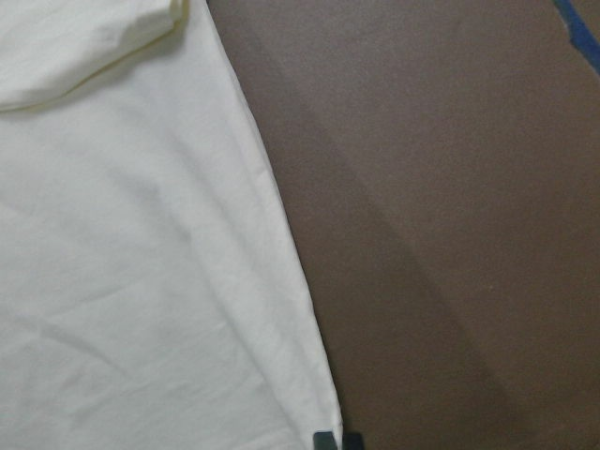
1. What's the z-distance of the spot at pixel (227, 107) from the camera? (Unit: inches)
Approx. 9 inches
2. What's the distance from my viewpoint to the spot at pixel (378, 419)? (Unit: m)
Approx. 0.18 meters
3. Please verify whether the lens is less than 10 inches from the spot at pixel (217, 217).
Yes
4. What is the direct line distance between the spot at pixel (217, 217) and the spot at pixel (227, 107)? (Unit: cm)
Approx. 6 centimeters
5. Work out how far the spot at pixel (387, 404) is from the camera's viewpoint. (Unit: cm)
Approx. 18 centimeters
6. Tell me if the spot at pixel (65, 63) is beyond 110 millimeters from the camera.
Yes
